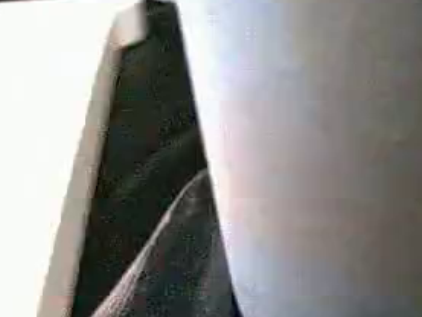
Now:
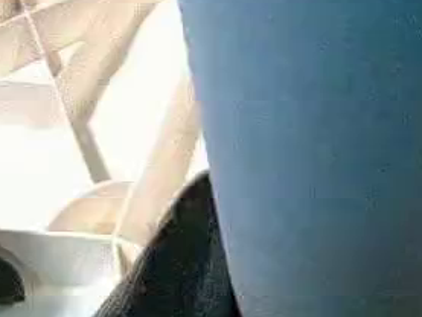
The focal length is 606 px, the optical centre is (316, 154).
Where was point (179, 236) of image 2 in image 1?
on the gripper
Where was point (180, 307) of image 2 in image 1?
on the gripper
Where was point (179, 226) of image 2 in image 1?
on the gripper
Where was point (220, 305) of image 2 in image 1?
on the gripper
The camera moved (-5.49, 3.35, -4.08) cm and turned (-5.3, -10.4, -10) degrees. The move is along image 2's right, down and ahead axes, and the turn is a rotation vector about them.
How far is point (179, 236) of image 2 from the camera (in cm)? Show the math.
In image 1: it moves with the camera, so can't triangulate
Estimated depth ≈ 8.1 cm
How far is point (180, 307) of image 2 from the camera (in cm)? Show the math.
In image 1: it moves with the camera, so can't triangulate
Estimated depth ≈ 7.1 cm
